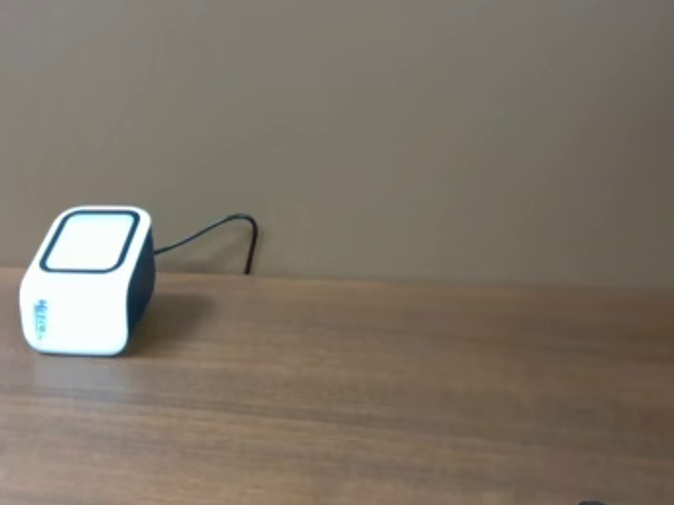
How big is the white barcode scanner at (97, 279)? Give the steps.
True span ~ 10.3 cm
Edges: (25, 276), (153, 283)
Span in pixels = sqrt((153 - 25)**2 + (283 - 276)**2) = 128 px
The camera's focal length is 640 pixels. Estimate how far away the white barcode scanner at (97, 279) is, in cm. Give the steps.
Depth = focal length * true span / span in pixels = 640 * 10.3 / 128 = 51.5 cm
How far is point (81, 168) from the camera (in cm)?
63.3
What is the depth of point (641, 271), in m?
0.577
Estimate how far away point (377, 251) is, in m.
0.614
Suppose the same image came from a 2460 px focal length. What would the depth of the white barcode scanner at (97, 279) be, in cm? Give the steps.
Depth = focal length * true span / span in pixels = 2460 * 10.3 / 128 = 198.0 cm
